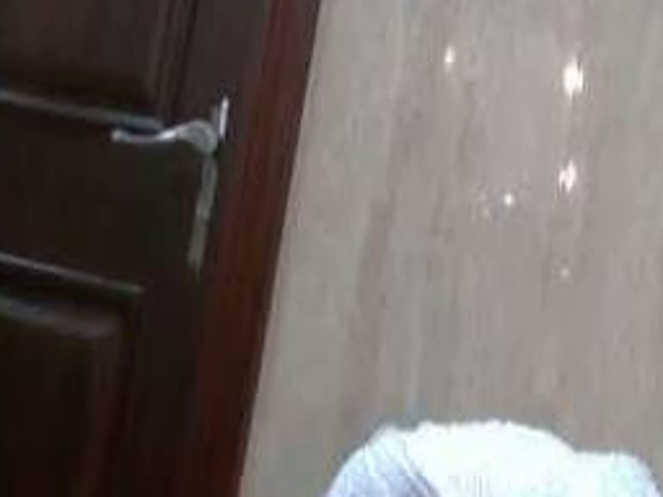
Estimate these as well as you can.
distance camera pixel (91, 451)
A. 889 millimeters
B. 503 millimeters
A. 889 millimeters
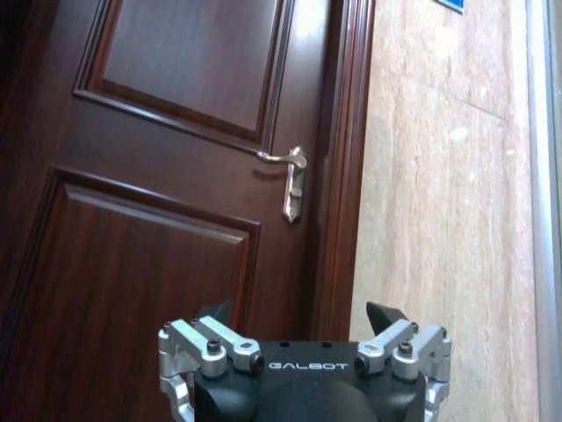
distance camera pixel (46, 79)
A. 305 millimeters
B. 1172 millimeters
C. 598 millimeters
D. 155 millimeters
C. 598 millimeters
